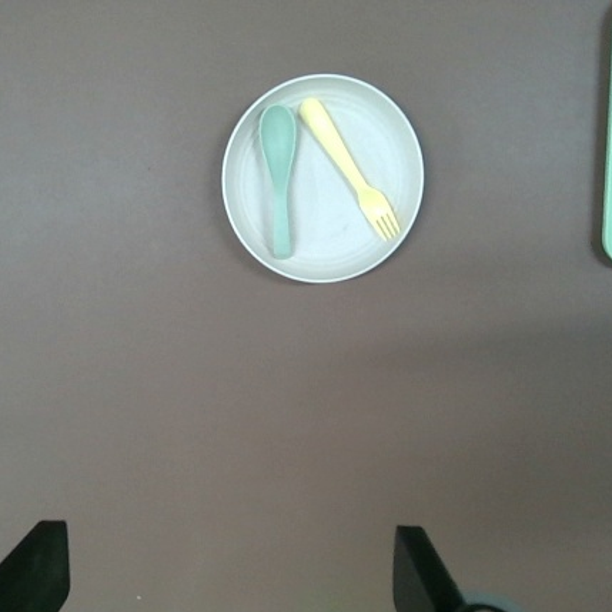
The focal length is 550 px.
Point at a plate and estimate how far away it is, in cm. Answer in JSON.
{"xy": [341, 236], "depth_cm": 57.9}
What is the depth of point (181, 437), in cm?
63.7
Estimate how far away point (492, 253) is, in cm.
58.1
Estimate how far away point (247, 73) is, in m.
0.548
